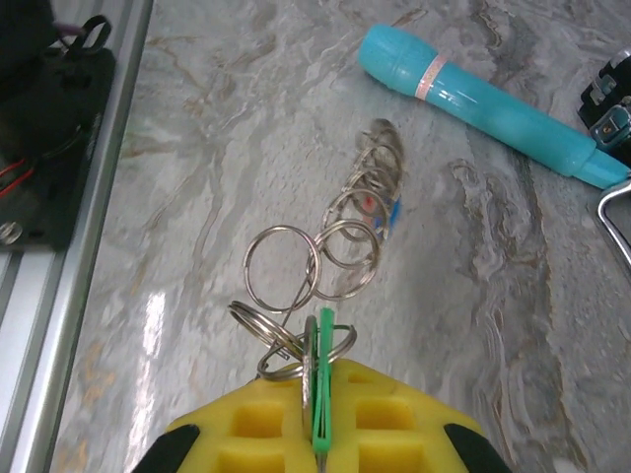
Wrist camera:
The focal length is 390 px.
Q1. I want the depth gap: how far behind the surface at (x=501, y=406) is the teal tube at (x=473, y=94) (millimeters)? Number only.
A1. 72

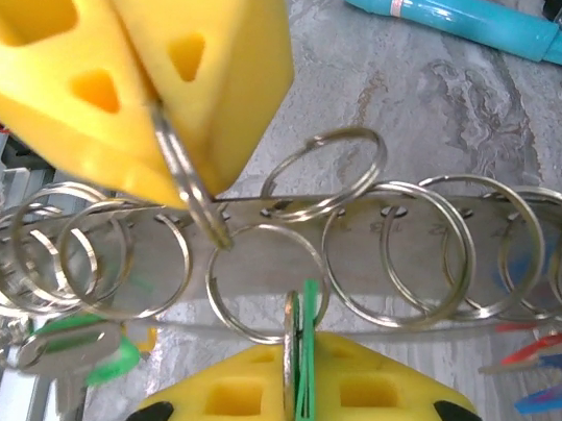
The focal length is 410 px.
Q2. I want the depth gap: how far behind the green key at (x=304, y=391) is the surface at (x=121, y=390) (millimeters)? Number only.
A2. 168

